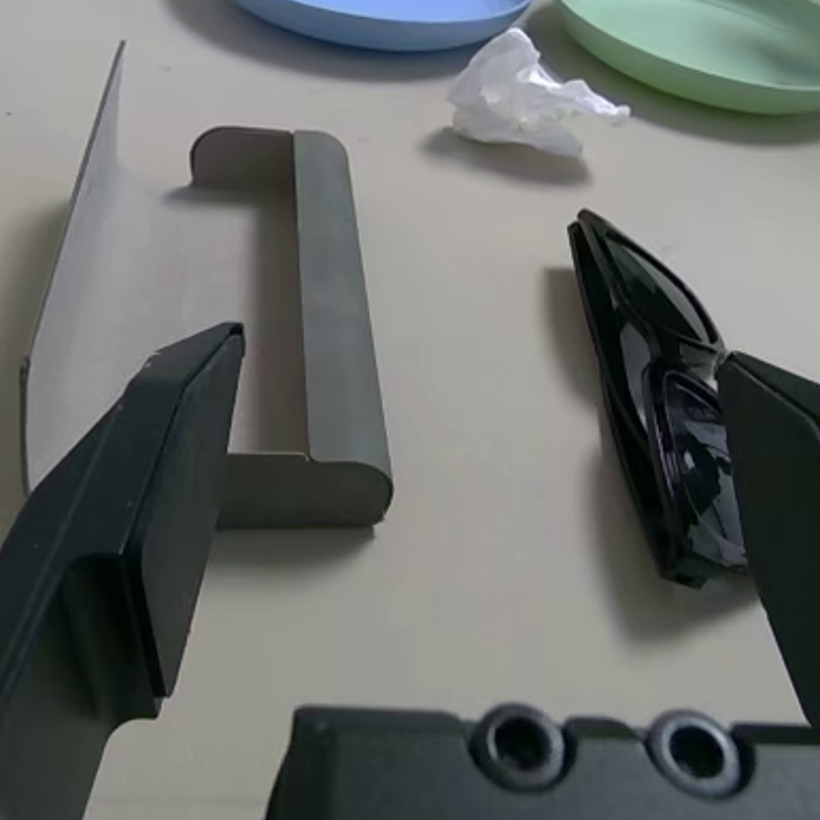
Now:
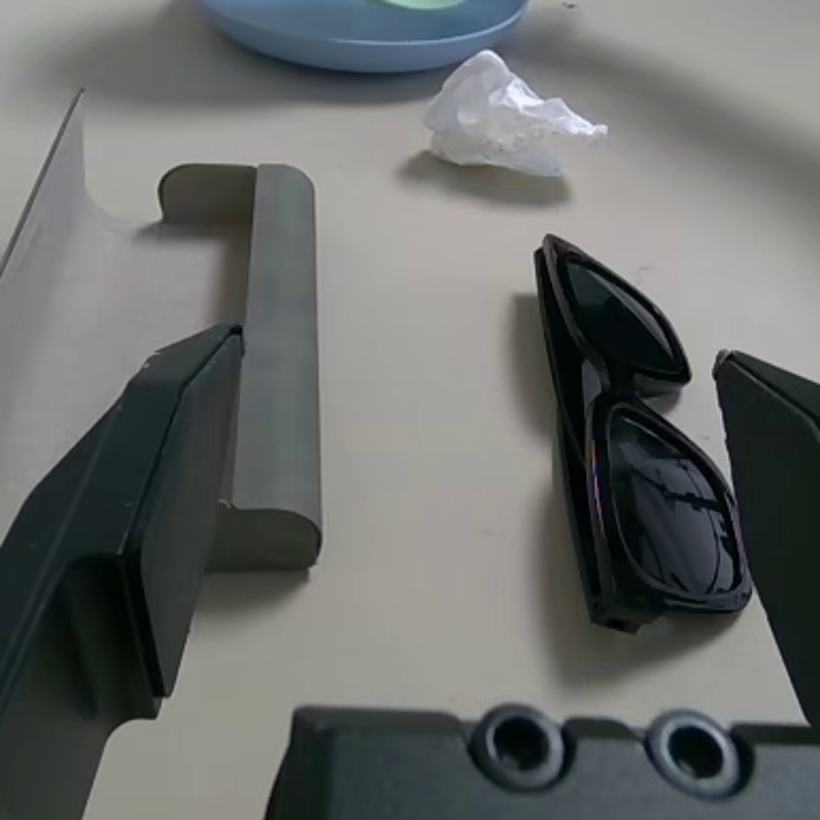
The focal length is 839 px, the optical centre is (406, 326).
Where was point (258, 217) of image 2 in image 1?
[299, 181]
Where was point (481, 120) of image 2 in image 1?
[506, 97]
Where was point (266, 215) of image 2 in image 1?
[308, 179]
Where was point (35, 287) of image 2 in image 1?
[83, 241]
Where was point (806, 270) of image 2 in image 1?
[818, 254]
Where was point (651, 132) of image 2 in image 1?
[660, 119]
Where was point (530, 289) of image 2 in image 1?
[564, 263]
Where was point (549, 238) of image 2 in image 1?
[584, 214]
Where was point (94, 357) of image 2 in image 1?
[136, 317]
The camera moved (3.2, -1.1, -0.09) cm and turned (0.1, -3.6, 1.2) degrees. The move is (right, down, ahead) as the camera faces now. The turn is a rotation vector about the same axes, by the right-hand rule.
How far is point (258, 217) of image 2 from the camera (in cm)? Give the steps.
Same point in image 1: (299, 181)
Lens distortion: small
Without the rotation = (299, 181) rotated by (-0.1, 3.6, -1.2) degrees = (349, 185)
Parallax in x = 349 - 258 = 91 px
Pixels from centre = 349 - 406 = -57 px
Depth = (focal length * move right - pixels from centre * move ahead) / parallax = (839 * 3.2 - (-57) * (-0.09)) / 91 = (2684.8 - 5.13) / 91 = 2679.67 / 91 = 29.4 cm
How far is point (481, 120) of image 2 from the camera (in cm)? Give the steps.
Same point in image 1: (506, 97)
Lens distortion: small
Without the rotation = (506, 97) rotated by (-0.1, 3.6, -1.2) degrees = (555, 94)
Parallax in x = 555 - 481 = 74 px
Pixels from centre = 555 - 406 = 149 px
Depth = (focal length * move right - pixels from centre * move ahead) / parallax = (839 * 3.2 - 149 * (-0.09)) / 74 = (2684.8 - (-13.41)) / 74 = 2698.21 / 74 = 36.5 cm
